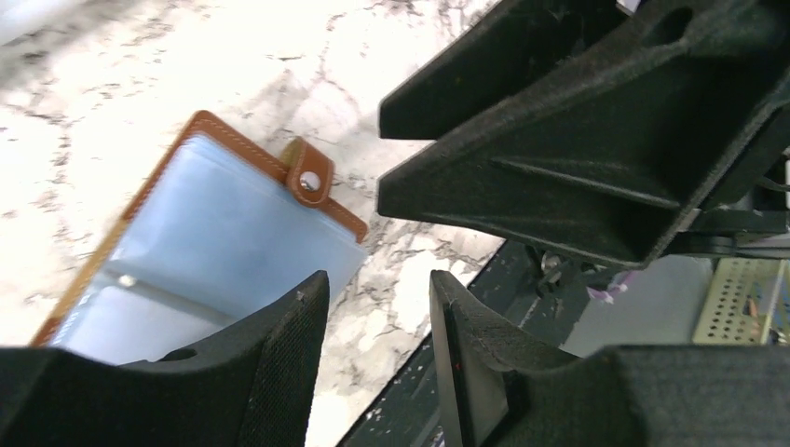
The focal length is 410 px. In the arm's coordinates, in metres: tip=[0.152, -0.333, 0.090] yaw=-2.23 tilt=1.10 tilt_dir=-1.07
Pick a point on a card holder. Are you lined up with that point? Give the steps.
Card holder: at (231, 225)
Going straight down, the gripper lands at: (287, 272)
Error right in the picture ≈ -0.034 m
Error up in the picture ≈ 0.022 m
Picture right, in the arm's axes = (cos(yaw), sin(yaw)) = (cos(-2.23), sin(-2.23)) = (-0.612, -0.790)
Picture up, in the arm's axes = (-sin(yaw), cos(yaw)) = (0.790, -0.612)
Move = error right · picture right + error up · picture up = -0.034 · (-0.612, -0.790) + 0.022 · (0.790, -0.612) = (0.038, 0.013) m
Target = tip + move = (0.152, -0.333) + (0.038, 0.013) = (0.190, -0.320) m
Distance to move = √(0.038² + 0.013²) = 0.040 m
Lined up (within 0.02 m)? 0.040 ≥ 0.02, so no
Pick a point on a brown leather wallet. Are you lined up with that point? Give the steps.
Brown leather wallet: at (303, 171)
Going straight down, the gripper lands at: (287, 272)
Error right in the picture ≈ -0.008 m (measured parallel to the ground, though from here the point appears right of the landing spot)
Error up in the picture ≈ 0.047 m
Picture right, in the arm's axes = (cos(yaw), sin(yaw)) = (cos(-2.23), sin(-2.23)) = (-0.612, -0.790)
Picture up, in the arm's axes = (-sin(yaw), cos(yaw)) = (0.790, -0.612)
Move = error right · picture right + error up · picture up = -0.008 · (-0.612, -0.790) + 0.047 · (0.790, -0.612) = (0.042, -0.022) m
Target = tip + move = (0.152, -0.333) + (0.042, -0.022) = (0.194, -0.355) m
Distance to move = √(0.042² + (-0.022)²) = 0.047 m
Lined up (within 0.02 m)? 0.047 ≥ 0.02, so no
